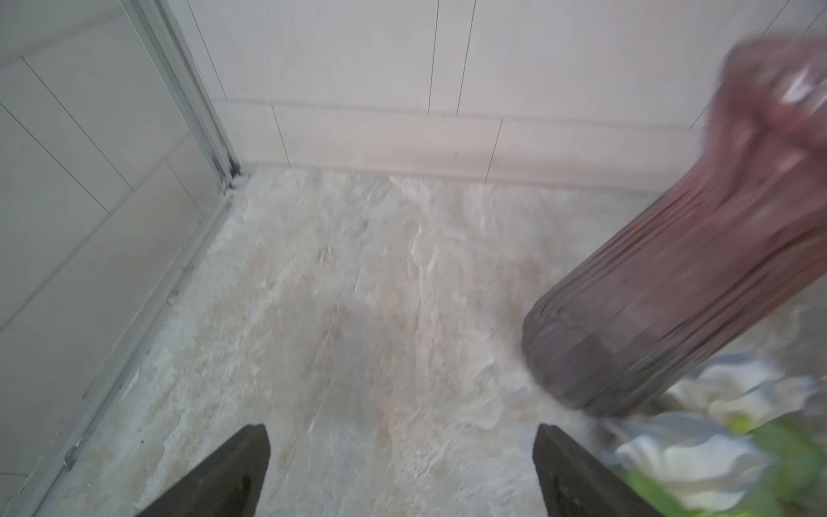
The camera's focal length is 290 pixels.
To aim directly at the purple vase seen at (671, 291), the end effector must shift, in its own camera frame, up.
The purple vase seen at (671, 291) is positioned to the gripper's right.
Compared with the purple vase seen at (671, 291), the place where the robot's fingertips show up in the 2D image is lower.
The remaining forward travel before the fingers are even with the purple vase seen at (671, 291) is 6.6 centimetres.
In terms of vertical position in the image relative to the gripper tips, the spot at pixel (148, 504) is further down.
